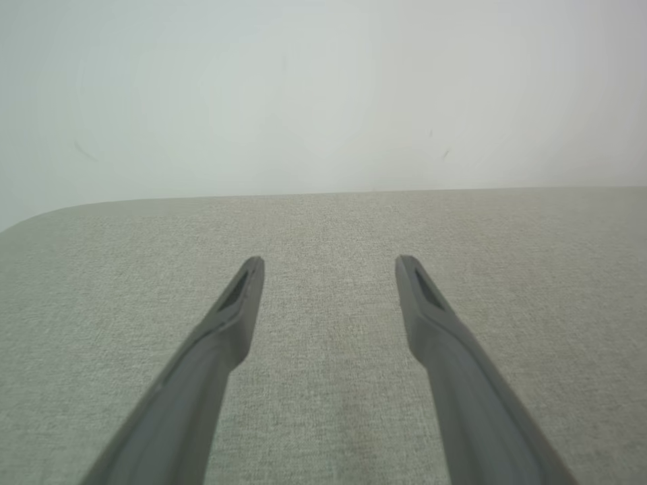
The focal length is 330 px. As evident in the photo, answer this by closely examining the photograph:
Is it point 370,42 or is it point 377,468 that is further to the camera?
point 370,42

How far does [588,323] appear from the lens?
209 millimetres

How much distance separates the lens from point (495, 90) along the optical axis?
0.53 meters

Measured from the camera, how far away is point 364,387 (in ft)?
0.57

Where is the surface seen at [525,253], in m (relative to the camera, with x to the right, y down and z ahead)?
(0.175, 0.010, 0.277)

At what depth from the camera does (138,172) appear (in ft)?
1.80

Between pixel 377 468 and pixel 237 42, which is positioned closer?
pixel 377 468

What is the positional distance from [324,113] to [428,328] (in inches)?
19.80

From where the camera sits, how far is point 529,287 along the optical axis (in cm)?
23.9

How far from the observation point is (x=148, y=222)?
1.123 feet

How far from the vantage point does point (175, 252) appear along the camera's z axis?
0.29 m

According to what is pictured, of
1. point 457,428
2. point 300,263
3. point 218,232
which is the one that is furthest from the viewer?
point 218,232

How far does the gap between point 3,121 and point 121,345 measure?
534mm

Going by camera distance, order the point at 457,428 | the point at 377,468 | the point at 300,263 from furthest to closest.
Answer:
the point at 300,263 → the point at 377,468 → the point at 457,428

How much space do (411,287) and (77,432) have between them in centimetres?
18.1

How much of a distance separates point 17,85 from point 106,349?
0.51 metres

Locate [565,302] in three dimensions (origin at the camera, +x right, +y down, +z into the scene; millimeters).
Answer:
(173, 43, 226)

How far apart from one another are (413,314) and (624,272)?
0.917ft

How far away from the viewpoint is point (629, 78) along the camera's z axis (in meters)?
0.53

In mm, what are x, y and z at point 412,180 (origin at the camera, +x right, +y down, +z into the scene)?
(163, -112, 595)

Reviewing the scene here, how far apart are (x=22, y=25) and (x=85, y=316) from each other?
48.1cm

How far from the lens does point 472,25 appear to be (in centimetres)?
48.1
